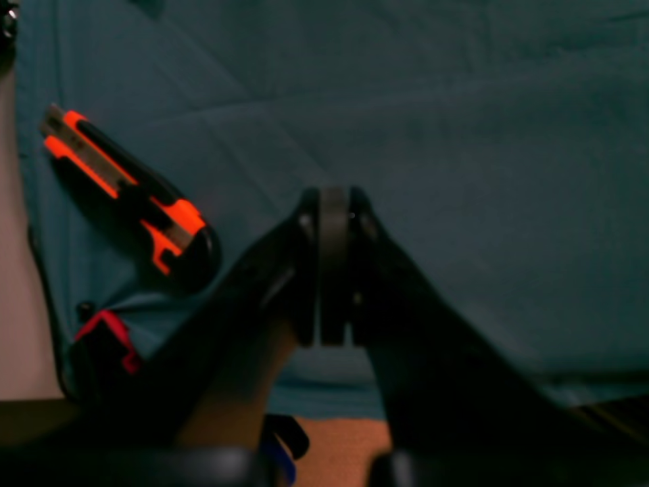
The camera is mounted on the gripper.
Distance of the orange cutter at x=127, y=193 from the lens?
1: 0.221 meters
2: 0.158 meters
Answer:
1
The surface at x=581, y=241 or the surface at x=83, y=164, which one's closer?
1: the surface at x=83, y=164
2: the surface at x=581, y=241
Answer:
2
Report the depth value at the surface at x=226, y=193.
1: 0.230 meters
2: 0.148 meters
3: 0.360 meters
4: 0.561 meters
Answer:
1
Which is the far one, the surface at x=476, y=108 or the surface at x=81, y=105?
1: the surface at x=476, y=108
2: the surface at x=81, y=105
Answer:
2
